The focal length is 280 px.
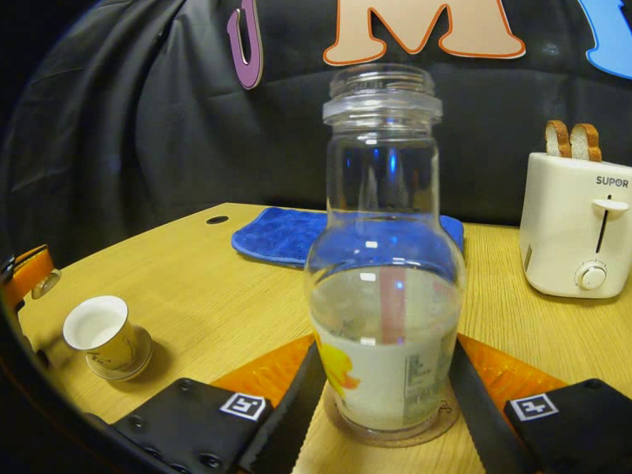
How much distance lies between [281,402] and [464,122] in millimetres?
473

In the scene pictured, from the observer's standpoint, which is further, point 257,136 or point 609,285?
point 257,136

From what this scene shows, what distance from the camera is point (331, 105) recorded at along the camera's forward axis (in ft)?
0.282

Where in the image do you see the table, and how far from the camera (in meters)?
(235,307), 0.292 meters

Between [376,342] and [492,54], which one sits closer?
[376,342]

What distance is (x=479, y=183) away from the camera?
0.394 meters

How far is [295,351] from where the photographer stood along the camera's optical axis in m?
0.128

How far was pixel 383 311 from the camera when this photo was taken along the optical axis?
0.275 ft

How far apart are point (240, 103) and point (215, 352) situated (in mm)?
622

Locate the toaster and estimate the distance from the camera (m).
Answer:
(583, 231), 0.152 m

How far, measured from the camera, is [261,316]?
10.61 inches

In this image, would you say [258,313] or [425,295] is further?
[258,313]

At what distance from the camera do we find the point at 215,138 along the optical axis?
27.03 inches

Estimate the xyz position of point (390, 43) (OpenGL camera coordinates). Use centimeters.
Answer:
(10.2, 39.6, -35.0)

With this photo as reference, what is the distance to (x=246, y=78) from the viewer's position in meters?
0.542

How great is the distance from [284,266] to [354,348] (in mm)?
295

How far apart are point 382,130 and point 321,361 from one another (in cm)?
12.4

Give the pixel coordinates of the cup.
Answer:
[97, 332]

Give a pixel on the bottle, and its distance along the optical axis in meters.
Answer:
(384, 248), 0.085 meters

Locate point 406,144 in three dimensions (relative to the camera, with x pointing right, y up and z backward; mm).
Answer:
(28, 34, -78)

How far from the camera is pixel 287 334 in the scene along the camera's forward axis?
23.8cm
